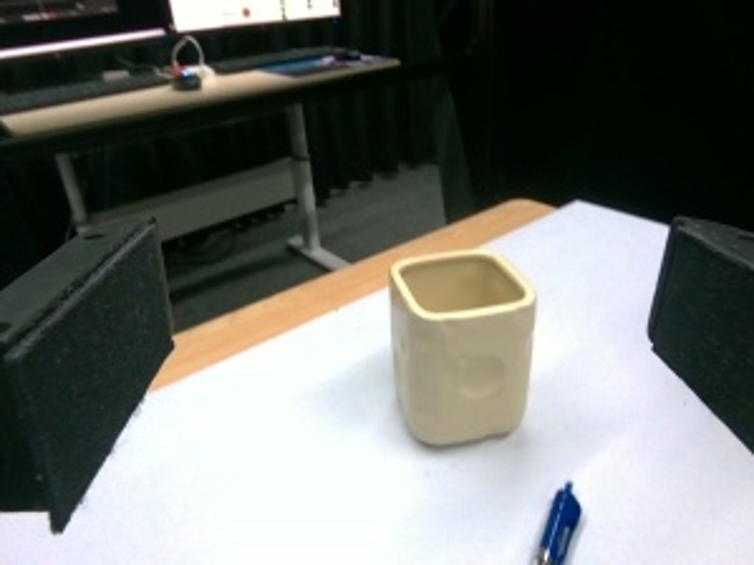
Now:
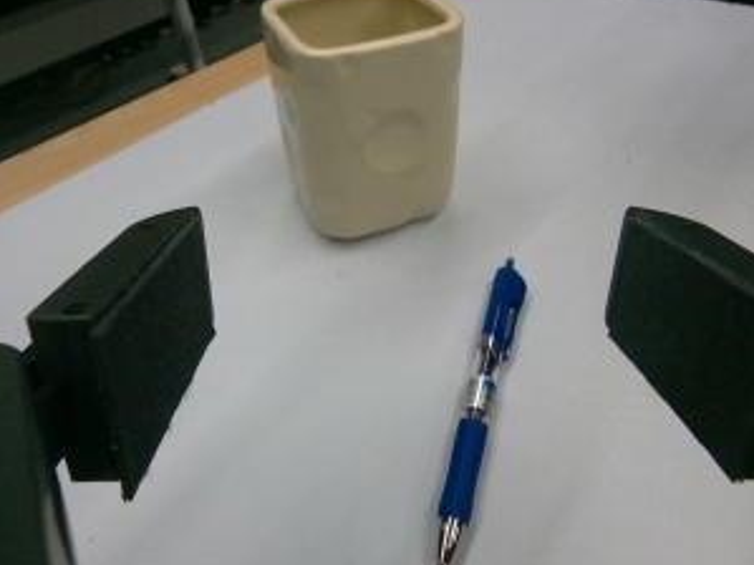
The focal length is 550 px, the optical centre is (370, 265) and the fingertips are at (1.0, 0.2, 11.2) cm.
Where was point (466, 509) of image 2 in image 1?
out of view
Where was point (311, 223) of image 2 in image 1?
[407, 427]
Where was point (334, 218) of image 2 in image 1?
[427, 427]
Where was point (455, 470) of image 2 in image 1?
out of view
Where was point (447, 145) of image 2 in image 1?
[522, 382]
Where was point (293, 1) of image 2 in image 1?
[413, 265]
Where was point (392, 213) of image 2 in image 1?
[473, 429]
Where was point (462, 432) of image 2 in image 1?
out of view
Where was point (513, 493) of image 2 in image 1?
out of view
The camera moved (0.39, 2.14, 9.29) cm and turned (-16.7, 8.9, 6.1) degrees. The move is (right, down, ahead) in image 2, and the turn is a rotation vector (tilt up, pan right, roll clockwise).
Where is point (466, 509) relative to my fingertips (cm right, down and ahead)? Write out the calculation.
Same point in image 1: out of view, so can't triangulate
Depth by eye ≈ 18.8 cm
Right of the camera = (x − centre x) × depth ÷ focal length = (466 − 370) × 18.8 ÷ 550 = 3.3 cm
Down from the camera = (y − centre y) × depth ÷ focal length = (509 − 265) × 18.8 ÷ 550 = 8.3 cm
From the fingertips = (right, down, depth) − fingertips = (3.3, 8.3, 18.8) − (1.0, 0.2, 11.2) = (2.3, 8.1, 7.6) cm
Between the fingers? no
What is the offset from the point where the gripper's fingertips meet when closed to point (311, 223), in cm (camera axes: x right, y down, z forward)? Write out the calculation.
Same point in image 1: (407, 427)
Lens distortion: small
With the camera's turn undone = (407, 427) rotated by (16.7, -8.9, -6.1) degrees = (329, 262)
Disparity in y = 262 − 223 = 39 px
Pixels from centre = 262 − 265 = -3 px
Depth = (focal length × move down − pixels from centre × move ahead) ÷ disparity = (550 × 2.14 − (-3) × 9.29) ÷ 39 = (1177 − (-27.87)) ÷ 39 = 1204.87 ÷ 39 = 30.9 cm
Right of the camera = (x − centre x) × depth ÷ focal length = (311 − 370) × 30.9 ÷ 550 = -3.3 cm
Down from the camera = (y − centre y) × depth ÷ focal length = (223 − 265) × 30.9 ÷ 550 = -2.4 cm
From the fingertips = (right, down, depth) − fingertips = (-3.3, -2.4, 30.9) − (1.0, 0.2, 11.2) = (-4.3, -2.6, 19.7) cm
Between the fingers? no
